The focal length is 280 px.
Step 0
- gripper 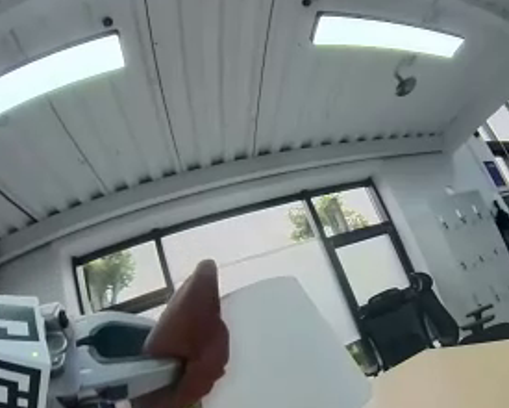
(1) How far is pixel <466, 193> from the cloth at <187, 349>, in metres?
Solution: 3.24
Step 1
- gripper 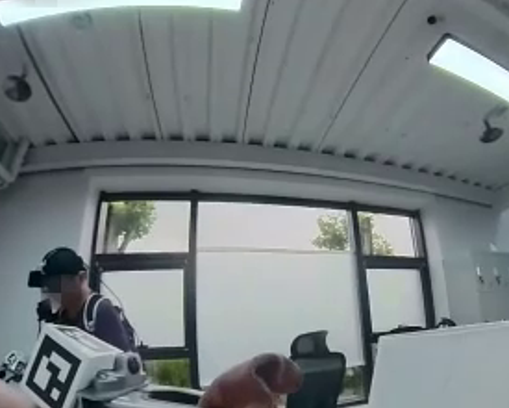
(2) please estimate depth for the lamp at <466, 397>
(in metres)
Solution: 0.12
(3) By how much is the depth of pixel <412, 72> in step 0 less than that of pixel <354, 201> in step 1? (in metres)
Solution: 0.57
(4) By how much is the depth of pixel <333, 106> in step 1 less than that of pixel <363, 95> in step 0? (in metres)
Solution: 0.35
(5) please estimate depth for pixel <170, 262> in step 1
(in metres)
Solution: 2.47
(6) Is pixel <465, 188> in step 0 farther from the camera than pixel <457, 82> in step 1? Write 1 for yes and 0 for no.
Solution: 1
